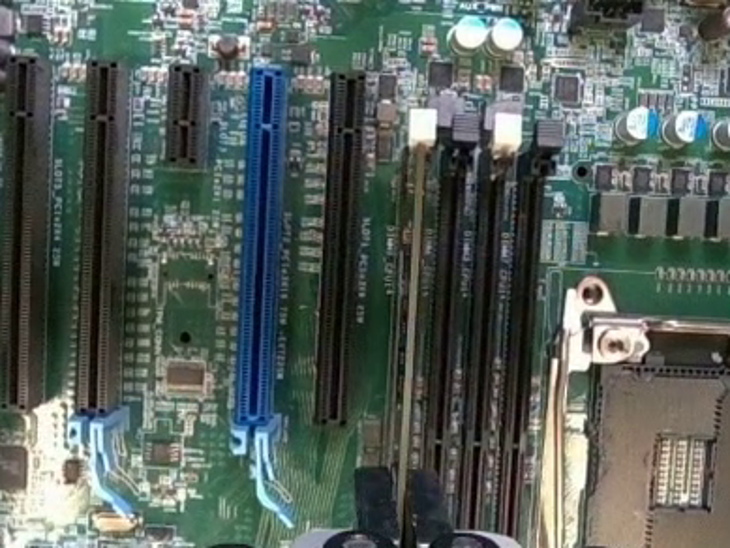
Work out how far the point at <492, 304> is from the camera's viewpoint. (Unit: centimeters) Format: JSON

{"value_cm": 19.2}

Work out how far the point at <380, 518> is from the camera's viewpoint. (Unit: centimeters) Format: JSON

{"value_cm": 12.7}

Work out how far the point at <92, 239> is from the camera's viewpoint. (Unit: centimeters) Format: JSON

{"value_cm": 17.9}

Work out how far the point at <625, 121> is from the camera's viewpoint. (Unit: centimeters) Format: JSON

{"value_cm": 19.0}

